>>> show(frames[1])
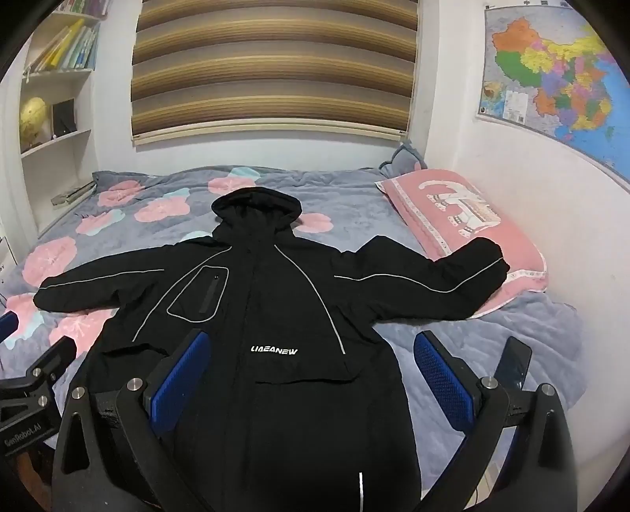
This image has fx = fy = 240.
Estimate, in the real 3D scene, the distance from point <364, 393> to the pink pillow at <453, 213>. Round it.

about 64 centimetres

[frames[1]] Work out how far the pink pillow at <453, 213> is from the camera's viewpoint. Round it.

about 69 centimetres

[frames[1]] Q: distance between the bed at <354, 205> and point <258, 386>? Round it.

about 77 centimetres

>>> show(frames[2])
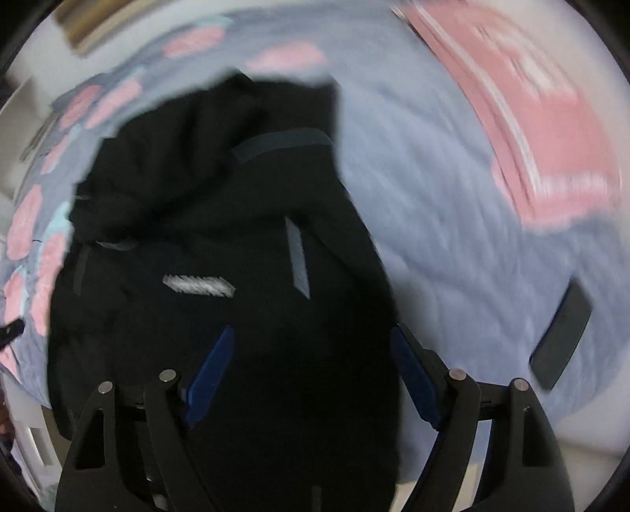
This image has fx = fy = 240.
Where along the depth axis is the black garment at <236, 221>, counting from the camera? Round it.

about 25 centimetres

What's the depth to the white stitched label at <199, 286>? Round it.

about 23 centimetres

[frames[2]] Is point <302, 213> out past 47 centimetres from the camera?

no

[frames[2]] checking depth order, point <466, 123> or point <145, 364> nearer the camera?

point <145, 364>

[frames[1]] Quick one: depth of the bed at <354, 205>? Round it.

about 93 centimetres

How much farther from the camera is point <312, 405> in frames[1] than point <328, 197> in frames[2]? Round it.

5 centimetres

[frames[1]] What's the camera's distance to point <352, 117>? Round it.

about 104 centimetres

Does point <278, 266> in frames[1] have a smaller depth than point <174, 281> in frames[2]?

no

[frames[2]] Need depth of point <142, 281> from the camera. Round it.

about 24 centimetres

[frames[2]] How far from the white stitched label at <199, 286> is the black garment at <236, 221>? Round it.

about 8 centimetres

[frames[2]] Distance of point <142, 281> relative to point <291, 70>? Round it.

about 44 centimetres

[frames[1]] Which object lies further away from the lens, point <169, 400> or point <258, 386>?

point <258, 386>

